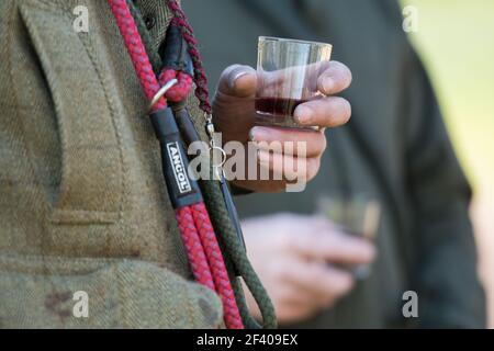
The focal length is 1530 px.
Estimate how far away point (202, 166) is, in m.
0.939
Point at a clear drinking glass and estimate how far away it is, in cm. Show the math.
Location: (287, 78)
Edge pixels: (267, 124), (302, 41)
Size in pixels = sqrt((302 - 267)^2 + (124 - 41)^2) = 90 px
Physical size ≈ 6.0 cm
Distance = focal length * physical size / size in pixels = 1530 * 6.0 / 90 = 102.0 cm
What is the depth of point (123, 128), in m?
0.892
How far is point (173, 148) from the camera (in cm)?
91.2
